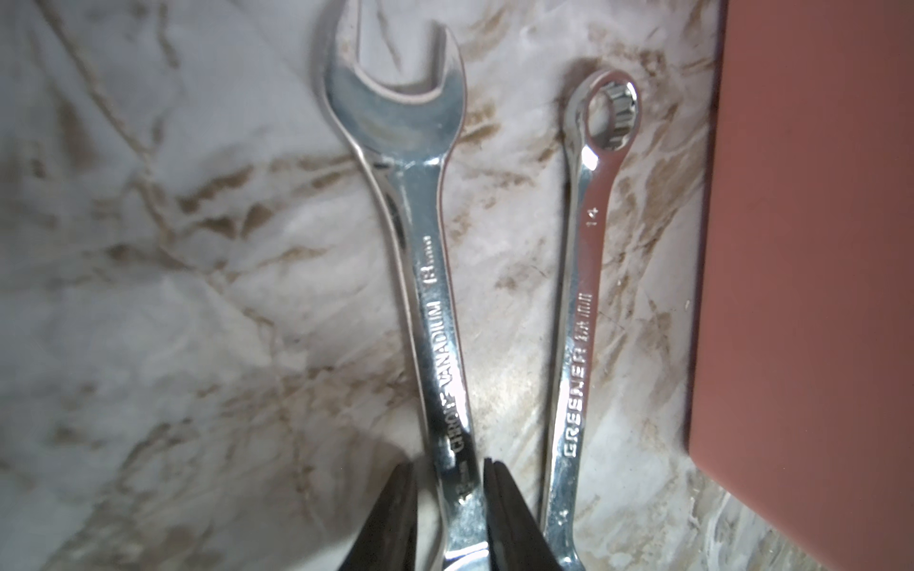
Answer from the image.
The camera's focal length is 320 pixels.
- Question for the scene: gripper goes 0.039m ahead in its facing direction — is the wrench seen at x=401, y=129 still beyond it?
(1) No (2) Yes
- 1
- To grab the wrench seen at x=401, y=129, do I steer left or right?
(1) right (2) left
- 2
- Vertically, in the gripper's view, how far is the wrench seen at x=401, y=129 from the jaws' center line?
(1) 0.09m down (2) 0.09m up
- 2
